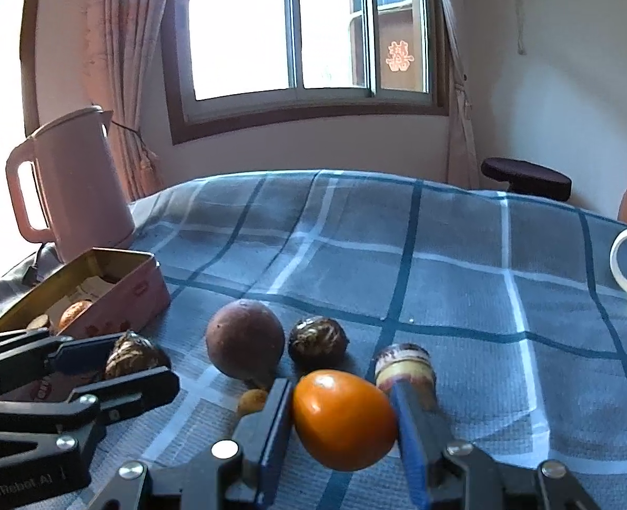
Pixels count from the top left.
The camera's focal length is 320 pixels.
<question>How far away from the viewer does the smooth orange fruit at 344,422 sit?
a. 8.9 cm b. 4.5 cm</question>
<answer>a. 8.9 cm</answer>
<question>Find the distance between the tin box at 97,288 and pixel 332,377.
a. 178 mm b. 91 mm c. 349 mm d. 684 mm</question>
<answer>c. 349 mm</answer>
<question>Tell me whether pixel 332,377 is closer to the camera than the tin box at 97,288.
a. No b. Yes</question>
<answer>b. Yes</answer>
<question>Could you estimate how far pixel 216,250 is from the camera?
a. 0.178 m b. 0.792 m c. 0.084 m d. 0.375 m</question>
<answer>d. 0.375 m</answer>
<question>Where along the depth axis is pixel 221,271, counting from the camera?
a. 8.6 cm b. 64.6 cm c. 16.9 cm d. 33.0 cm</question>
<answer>d. 33.0 cm</answer>
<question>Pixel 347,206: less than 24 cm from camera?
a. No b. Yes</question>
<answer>a. No</answer>
